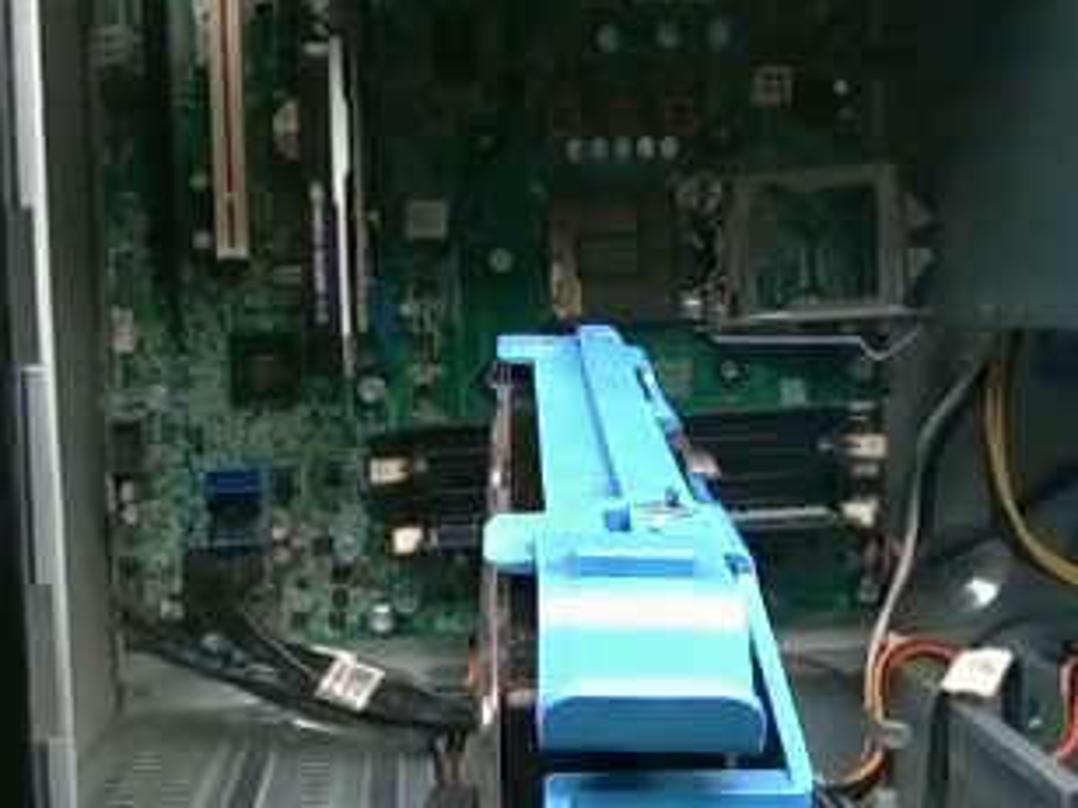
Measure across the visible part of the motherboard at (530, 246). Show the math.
Physical size ≈ 24.4 cm
Edge pixels: (107, 259), (904, 235)
Size in the image = sqrt((904 - 107)^2 + (259 - 235)^2) = 797 px
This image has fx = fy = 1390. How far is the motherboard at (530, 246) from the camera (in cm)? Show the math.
Depth = focal length * physical size / size in the image = 1390 * 24.4 / 797 = 42.6 cm
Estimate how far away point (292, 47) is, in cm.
42.5
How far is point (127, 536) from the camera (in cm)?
42.6
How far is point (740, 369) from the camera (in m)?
0.44
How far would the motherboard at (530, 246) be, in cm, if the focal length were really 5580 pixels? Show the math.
Depth = focal length * physical size / size in the image = 5580 * 24.4 / 797 = 170.8 cm
